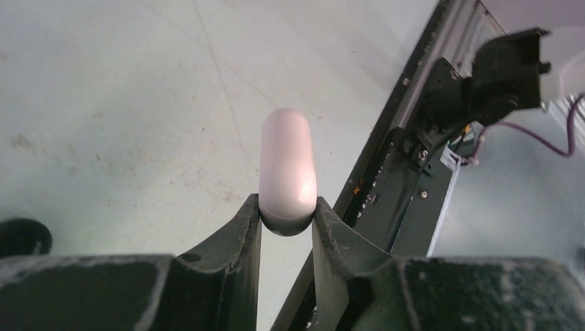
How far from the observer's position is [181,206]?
27.3 centimetres

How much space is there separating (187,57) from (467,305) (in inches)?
12.75

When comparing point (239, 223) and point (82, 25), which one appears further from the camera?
point (82, 25)

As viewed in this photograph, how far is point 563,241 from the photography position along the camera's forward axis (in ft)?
1.832

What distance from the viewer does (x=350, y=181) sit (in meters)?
0.370

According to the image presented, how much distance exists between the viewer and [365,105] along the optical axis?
15.67 inches

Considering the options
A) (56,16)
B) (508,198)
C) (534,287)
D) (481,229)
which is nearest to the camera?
(534,287)

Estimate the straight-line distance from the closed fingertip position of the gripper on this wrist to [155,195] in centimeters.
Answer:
16.8

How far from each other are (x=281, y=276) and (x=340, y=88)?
0.239m

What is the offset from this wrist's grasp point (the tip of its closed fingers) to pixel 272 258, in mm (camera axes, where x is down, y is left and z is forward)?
(76, 20, 154)

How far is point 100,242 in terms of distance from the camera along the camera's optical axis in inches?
9.45

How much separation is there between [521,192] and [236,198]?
51.8 cm

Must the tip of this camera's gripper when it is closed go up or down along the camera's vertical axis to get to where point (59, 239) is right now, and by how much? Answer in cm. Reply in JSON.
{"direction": "down", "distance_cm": 4.0}

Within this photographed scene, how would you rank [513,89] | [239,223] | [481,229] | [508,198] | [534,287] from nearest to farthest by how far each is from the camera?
[534,287] → [239,223] → [513,89] → [481,229] → [508,198]

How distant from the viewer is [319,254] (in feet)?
0.334

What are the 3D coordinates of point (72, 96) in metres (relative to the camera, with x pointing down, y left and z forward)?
(-0.060, 0.189, 0.250)

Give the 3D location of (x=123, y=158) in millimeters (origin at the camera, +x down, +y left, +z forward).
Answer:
(-7, 151, 259)

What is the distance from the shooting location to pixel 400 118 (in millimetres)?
421

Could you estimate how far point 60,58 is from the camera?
251 millimetres

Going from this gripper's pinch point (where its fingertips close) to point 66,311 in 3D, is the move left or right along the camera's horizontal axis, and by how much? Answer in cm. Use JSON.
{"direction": "left", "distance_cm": 2.1}

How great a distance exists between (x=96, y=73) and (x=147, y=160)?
3.48 inches

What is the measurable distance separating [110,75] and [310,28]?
0.783ft

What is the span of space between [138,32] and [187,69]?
2.18 inches

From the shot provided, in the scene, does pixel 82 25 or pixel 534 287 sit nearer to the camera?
pixel 534 287

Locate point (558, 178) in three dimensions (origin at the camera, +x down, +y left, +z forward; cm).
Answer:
(2.6, -53.2, 59.2)

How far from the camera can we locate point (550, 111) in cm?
63.1

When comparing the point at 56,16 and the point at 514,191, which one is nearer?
the point at 56,16
